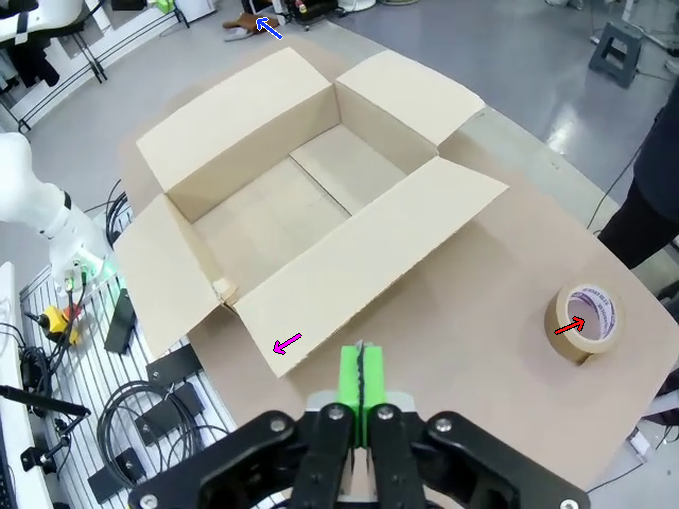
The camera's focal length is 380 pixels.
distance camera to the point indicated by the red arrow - 17.9 inches.
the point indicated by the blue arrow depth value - 105.1 inches.
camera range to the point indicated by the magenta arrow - 16.0 inches.
